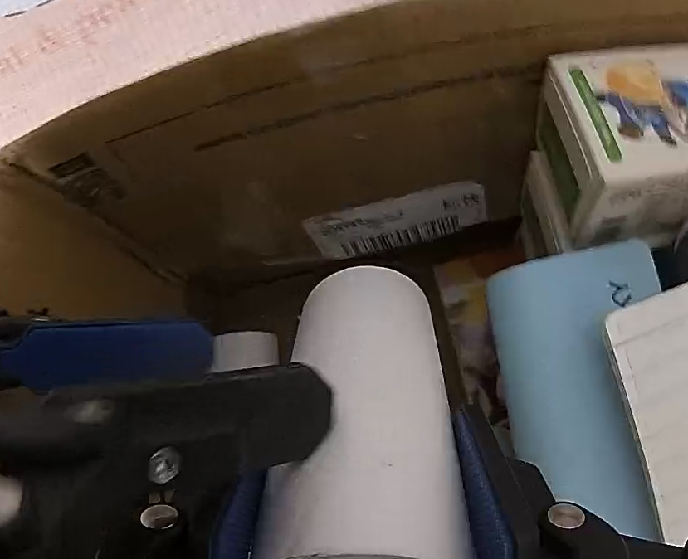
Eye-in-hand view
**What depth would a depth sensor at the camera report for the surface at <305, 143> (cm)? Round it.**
17

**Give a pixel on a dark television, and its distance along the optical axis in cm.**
No dark television in this image

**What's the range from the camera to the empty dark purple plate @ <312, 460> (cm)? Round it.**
Empty dark purple plate not visible

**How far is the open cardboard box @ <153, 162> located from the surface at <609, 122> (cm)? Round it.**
15

